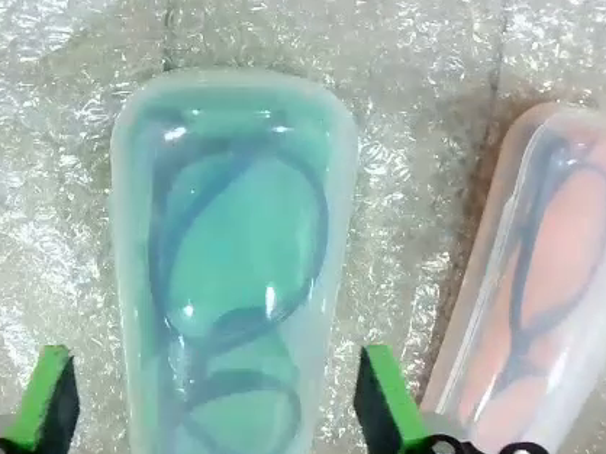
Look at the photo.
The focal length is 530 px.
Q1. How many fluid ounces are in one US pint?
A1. 16 US fluid ounces.

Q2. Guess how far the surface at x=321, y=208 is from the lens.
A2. Approx. 13.7 centimeters

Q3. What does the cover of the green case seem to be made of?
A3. It seems to be made of translucent plastic.

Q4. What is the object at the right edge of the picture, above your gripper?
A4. It is a pinkish case with a translucent cover and what looks like a pair of glasses inside.

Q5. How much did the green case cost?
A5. I can't tell its price from the photo.

